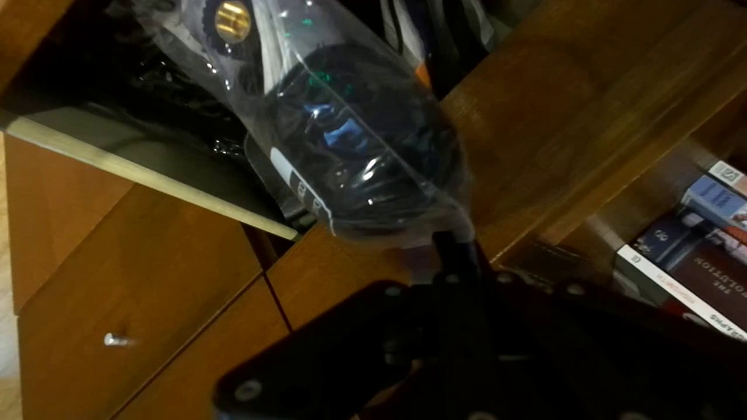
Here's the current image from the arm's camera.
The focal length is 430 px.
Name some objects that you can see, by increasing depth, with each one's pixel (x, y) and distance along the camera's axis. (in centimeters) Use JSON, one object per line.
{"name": "blue book", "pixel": [716, 202], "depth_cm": 34.1}
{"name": "wooden drawer cabinet", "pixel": [183, 391], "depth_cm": 36.4}
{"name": "wooden drawer cabinet", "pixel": [159, 266], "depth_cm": 43.2}

